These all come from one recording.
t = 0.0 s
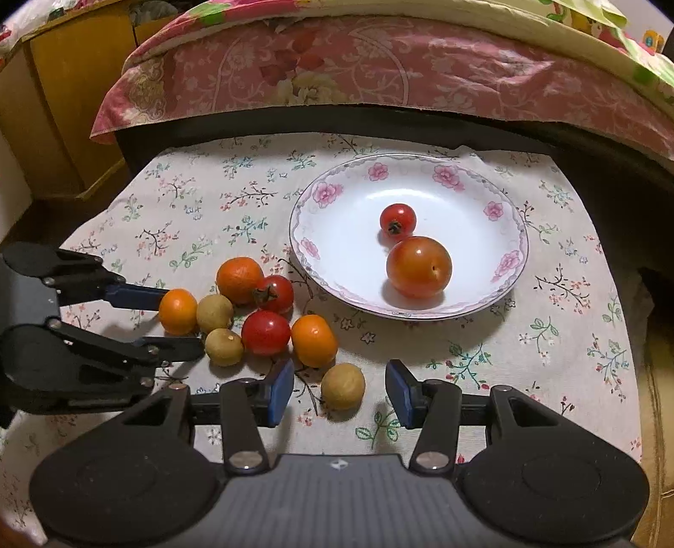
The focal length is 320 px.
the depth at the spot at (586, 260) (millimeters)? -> In this image, the depth of the spot at (586, 260) is roughly 226 mm.
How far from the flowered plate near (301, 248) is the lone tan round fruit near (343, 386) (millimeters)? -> distance from the lone tan round fruit near (343, 386) to the flowered plate near (301, 248) is roughly 100 mm
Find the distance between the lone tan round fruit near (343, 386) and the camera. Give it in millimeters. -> The range from the camera to the lone tan round fruit near (343, 386) is 166 mm.
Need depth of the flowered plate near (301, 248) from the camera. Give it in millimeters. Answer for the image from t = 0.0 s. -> Measured from the camera, the flowered plate near (301, 248) is 220 mm away.
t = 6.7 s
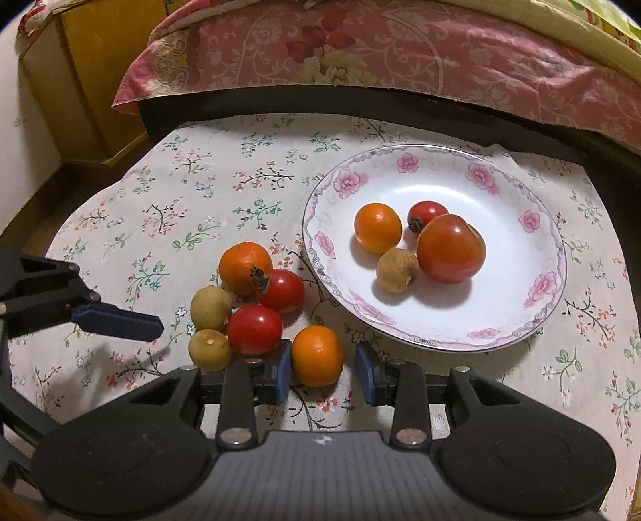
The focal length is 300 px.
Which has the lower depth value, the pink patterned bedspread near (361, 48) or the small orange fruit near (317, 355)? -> The nearer to the camera, of the pink patterned bedspread near (361, 48) and the small orange fruit near (317, 355), is the small orange fruit.
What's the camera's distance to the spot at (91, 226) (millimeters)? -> The z-distance from the camera to the spot at (91, 226) is 259 mm.
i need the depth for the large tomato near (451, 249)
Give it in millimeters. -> Relative to the camera, the large tomato near (451, 249) sits at a depth of 156 mm.
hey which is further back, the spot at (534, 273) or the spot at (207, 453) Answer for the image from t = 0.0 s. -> Of the pair the spot at (534, 273) and the spot at (207, 453), the one farther out is the spot at (534, 273).
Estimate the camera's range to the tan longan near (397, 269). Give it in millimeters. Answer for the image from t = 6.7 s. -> Measured from the camera, the tan longan near (397, 269) is 164 mm away.
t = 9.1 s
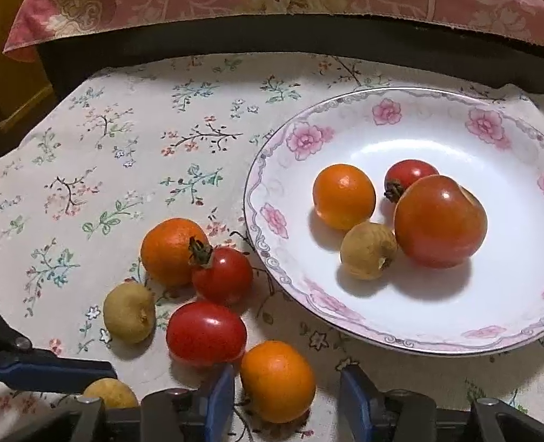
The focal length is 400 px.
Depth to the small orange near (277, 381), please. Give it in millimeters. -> The camera is separated from the small orange near (277, 381) by 134 mm.
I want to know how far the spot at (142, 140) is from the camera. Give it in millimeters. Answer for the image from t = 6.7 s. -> Looking through the camera, the spot at (142, 140) is about 710 mm away.
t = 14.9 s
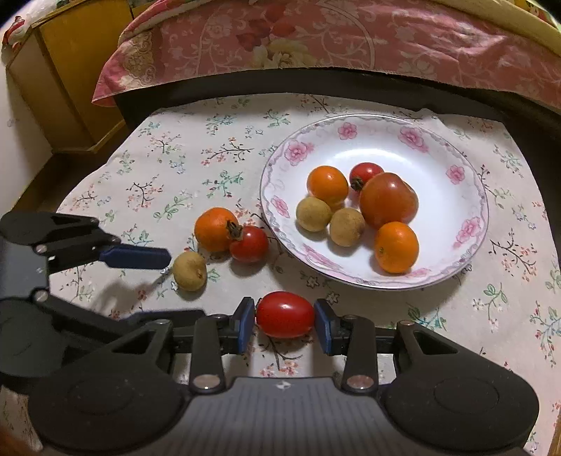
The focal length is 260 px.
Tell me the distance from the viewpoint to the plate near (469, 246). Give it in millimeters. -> From the lens, the plate near (469, 246) is about 142 mm away.
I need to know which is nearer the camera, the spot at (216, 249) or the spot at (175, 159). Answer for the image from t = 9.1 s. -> Checking the spot at (216, 249) against the spot at (175, 159), the one with less depth is the spot at (216, 249).
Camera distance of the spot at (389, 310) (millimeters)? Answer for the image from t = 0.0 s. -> The depth of the spot at (389, 310) is 182 mm.
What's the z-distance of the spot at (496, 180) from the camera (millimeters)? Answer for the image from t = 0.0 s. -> The depth of the spot at (496, 180) is 290 mm.
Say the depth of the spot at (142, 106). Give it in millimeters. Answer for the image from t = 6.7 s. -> Relative to the camera, the spot at (142, 106) sits at a depth of 368 mm.
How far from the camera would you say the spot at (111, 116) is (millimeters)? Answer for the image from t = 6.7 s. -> The estimated depth of the spot at (111, 116) from the camera is 579 mm.
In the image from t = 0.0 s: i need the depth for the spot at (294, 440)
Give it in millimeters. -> The spot at (294, 440) has a depth from the camera of 165 mm.
